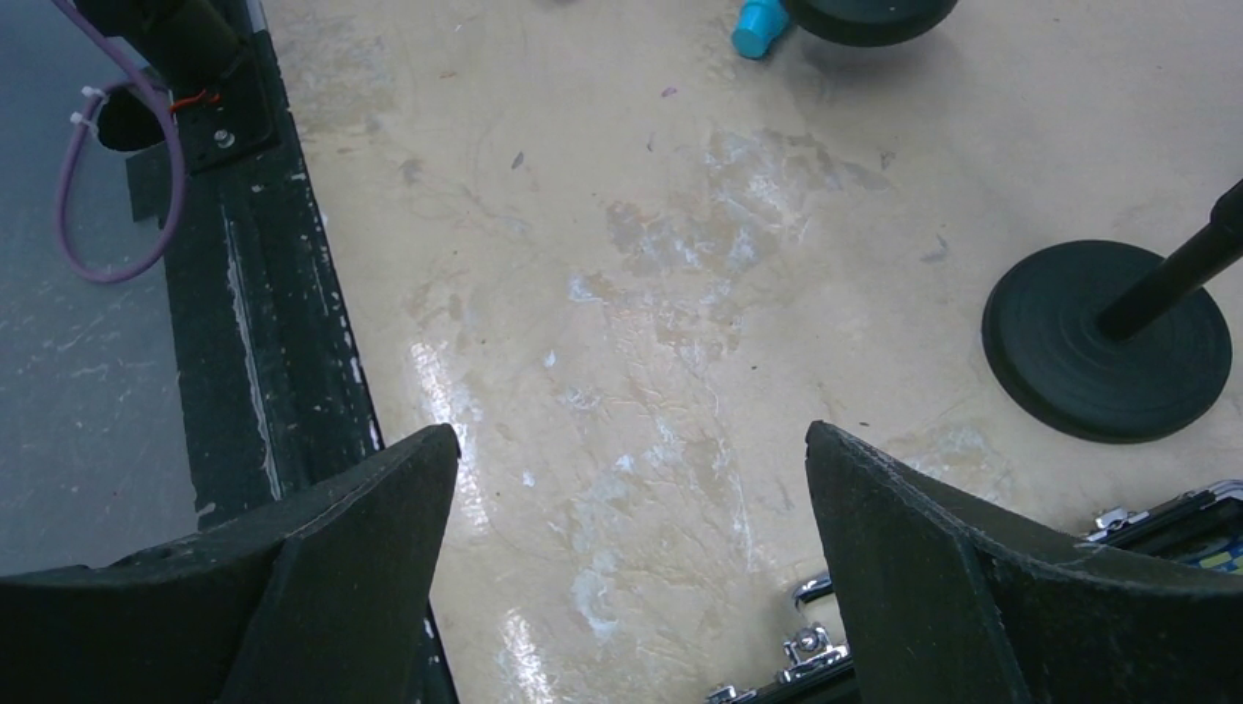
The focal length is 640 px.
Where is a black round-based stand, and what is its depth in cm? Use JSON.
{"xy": [1107, 333], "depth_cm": 31.2}
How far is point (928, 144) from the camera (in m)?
0.390
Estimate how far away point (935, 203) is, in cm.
37.4
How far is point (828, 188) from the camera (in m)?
0.388
